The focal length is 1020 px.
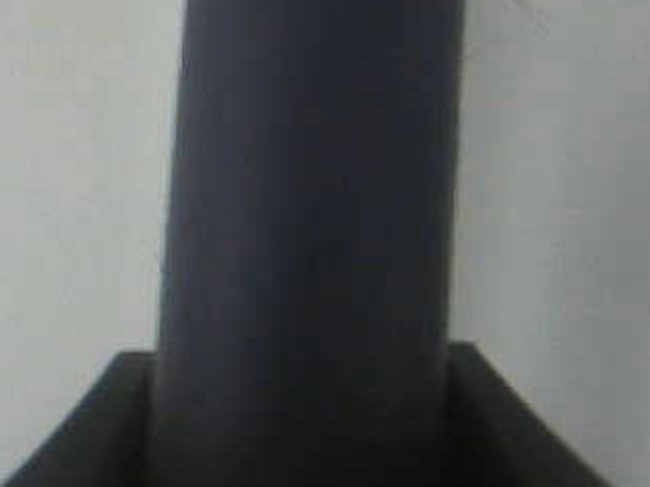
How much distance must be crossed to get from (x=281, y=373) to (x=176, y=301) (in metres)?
0.013

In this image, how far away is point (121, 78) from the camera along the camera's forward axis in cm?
32.6

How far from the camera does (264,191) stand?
0.309ft

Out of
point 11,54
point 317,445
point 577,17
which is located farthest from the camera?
point 577,17

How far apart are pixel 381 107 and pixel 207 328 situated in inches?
1.03

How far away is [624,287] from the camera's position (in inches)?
14.32

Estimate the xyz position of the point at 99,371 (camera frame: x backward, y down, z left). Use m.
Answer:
(-0.331, 0.041, 0.073)

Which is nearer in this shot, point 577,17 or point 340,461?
point 340,461

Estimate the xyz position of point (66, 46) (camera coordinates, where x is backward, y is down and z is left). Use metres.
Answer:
(-0.322, -0.063, 0.083)

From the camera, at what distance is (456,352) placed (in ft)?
0.387

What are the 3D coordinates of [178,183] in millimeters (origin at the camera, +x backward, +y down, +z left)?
(-101, -6, 15)

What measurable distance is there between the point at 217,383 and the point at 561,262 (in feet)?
0.917

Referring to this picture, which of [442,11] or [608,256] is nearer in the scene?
[442,11]

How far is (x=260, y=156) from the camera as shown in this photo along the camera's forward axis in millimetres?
95

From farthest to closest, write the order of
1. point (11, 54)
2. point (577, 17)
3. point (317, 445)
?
point (577, 17)
point (11, 54)
point (317, 445)

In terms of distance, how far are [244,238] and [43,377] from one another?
25.1 cm

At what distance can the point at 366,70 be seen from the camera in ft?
0.311

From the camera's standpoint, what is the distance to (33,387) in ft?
1.075

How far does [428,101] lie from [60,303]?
0.249m

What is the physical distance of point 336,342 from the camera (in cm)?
9.4

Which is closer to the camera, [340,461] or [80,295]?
[340,461]

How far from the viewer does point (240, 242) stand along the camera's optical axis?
0.311ft

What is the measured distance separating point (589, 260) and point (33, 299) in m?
0.188
